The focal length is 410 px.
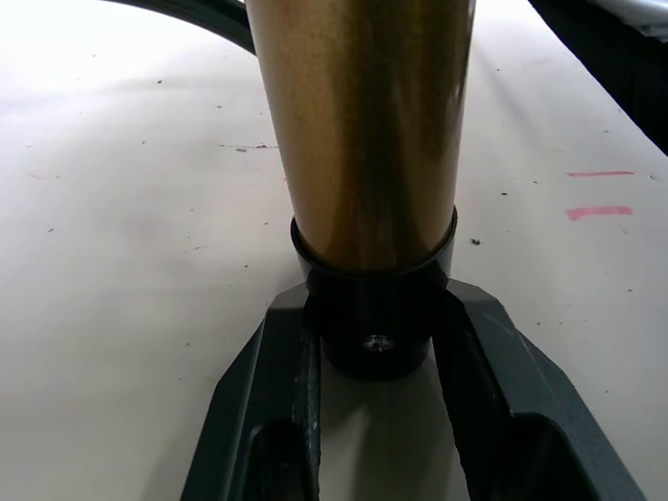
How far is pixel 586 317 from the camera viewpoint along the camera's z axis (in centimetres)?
10.8

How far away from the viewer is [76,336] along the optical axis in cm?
11.1

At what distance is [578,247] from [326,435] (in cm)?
9.4

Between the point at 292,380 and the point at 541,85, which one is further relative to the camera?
the point at 541,85

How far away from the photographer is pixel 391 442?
0.090 m

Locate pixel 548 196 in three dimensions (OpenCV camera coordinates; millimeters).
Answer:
(75, -19, 143)

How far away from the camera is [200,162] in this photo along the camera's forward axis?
0.547 feet

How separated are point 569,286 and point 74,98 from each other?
23.9 cm

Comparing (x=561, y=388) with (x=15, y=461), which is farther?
(x=15, y=461)

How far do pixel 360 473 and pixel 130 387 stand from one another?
5.9 cm

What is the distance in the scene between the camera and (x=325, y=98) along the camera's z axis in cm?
5.4

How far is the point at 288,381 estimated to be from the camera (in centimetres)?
6.3

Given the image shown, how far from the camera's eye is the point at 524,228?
0.436 ft

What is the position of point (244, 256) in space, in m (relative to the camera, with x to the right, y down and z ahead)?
(-0.028, 0.002, 0.129)

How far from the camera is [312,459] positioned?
6.5 cm

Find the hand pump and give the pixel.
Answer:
[360, 135]

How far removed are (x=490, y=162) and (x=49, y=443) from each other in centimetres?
16.1

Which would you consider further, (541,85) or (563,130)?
(541,85)
